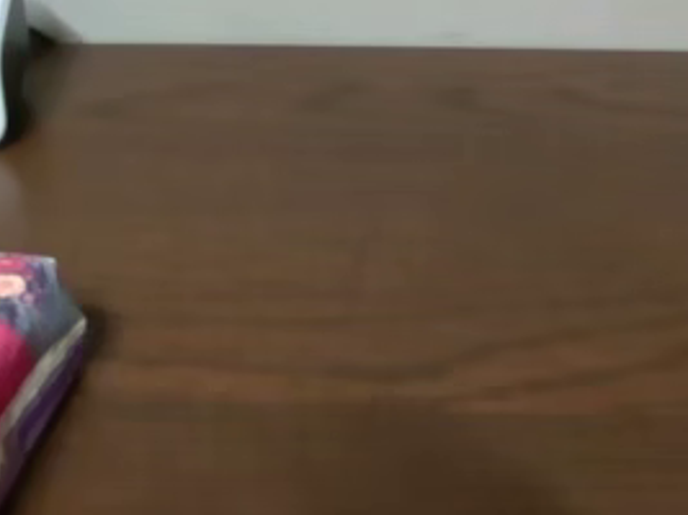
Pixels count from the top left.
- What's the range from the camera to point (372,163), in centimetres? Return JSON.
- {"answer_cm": 47}
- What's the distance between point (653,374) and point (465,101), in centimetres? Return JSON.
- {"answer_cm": 24}
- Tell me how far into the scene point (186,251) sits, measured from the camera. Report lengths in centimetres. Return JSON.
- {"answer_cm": 40}
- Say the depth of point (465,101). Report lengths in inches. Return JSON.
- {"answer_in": 21}
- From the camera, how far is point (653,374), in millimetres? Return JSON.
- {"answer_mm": 348}
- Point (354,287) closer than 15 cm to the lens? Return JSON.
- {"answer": false}
